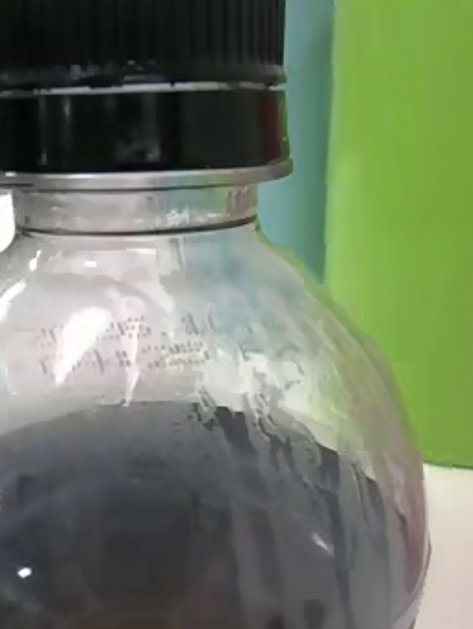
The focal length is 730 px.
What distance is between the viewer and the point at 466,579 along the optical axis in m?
0.29

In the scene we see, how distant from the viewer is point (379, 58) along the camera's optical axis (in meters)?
0.33

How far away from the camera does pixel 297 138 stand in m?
0.46

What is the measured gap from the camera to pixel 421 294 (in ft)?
1.15

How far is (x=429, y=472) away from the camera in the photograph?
0.37 meters

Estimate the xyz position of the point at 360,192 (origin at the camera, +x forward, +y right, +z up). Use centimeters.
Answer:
(36.1, 5.7, 5.5)

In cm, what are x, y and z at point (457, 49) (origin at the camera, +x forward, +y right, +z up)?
(30.8, 8.3, 10.0)

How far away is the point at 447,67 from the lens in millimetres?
313

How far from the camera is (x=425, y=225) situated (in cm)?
33.8

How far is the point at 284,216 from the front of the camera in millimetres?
475

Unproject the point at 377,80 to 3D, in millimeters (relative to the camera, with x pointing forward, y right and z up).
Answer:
(338, 59, 98)

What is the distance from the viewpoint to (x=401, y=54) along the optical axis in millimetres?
324
